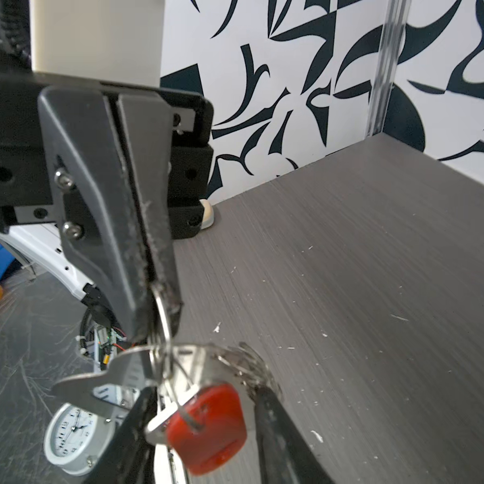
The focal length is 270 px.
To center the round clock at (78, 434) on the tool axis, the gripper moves 17.7 centimetres to the left and 30.5 centimetres down.
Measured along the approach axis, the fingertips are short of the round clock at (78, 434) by 16.7 centimetres.
